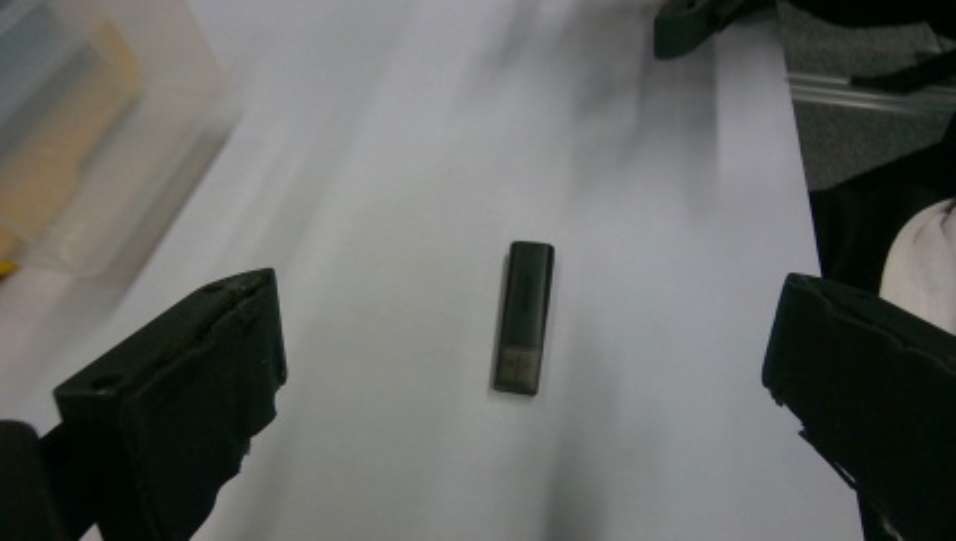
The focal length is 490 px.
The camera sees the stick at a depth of 19 centimetres.
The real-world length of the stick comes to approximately 6 centimetres.
